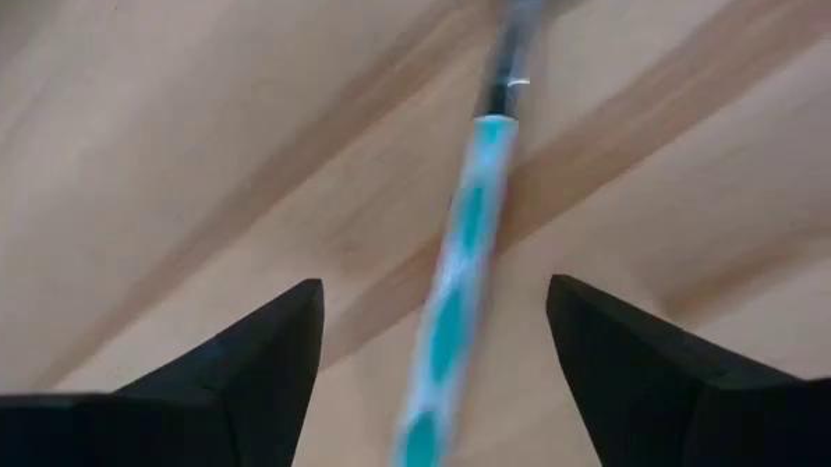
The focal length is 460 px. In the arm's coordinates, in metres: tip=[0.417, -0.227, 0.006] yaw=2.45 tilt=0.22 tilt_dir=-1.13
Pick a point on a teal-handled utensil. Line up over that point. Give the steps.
Teal-handled utensil: at (462, 272)
Spot straight below the gripper: (437, 289)
Gap right in the picture ≈ 0.005 m
Gap up in the picture ≈ 0.004 m
Picture right, in the arm's axes = (cos(yaw), sin(yaw)) = (cos(2.45), sin(2.45)) = (-0.770, 0.638)
Picture up, in the arm's axes = (-sin(yaw), cos(yaw)) = (-0.638, -0.770)
Move = gap right × picture right + gap up × picture up = 0.005 × (-0.770, 0.638) + 0.004 × (-0.638, -0.770) = (-0.006, 0.000) m
Target = tip + move = (0.417, -0.227) + (-0.006, 0.000) = (0.411, -0.227) m
Distance to move = √((-0.006)² + 0.000²) = 0.006 m
Lined up before the move (within 0.02 m)? 0.006 < 0.02, so yes
